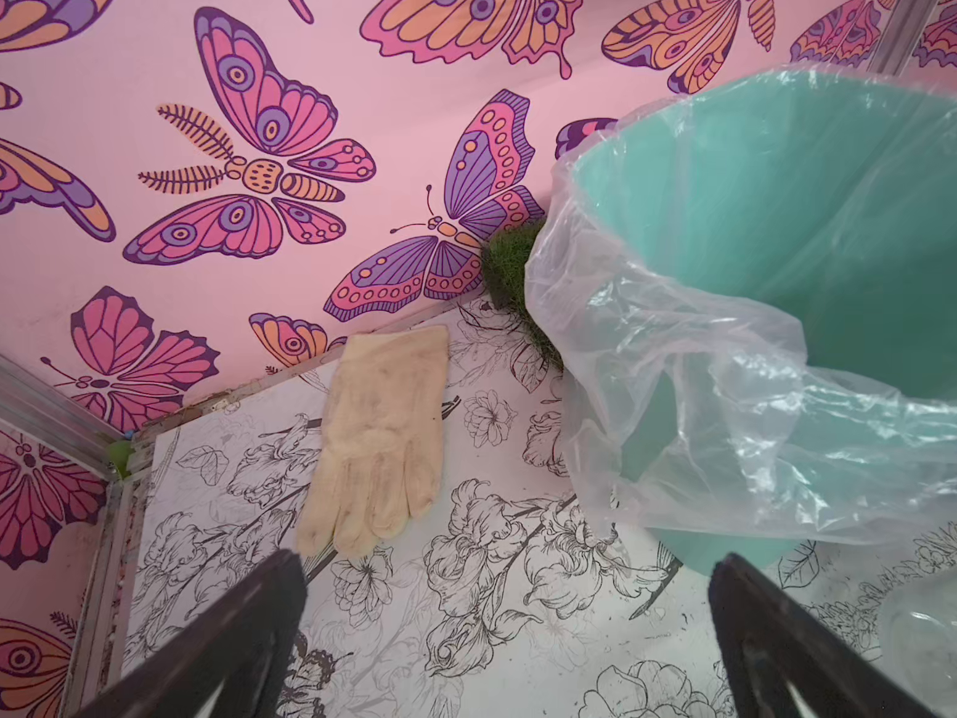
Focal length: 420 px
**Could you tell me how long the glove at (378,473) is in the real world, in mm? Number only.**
243

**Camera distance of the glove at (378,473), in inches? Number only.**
16.1

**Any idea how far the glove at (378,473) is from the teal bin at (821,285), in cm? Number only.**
41.4

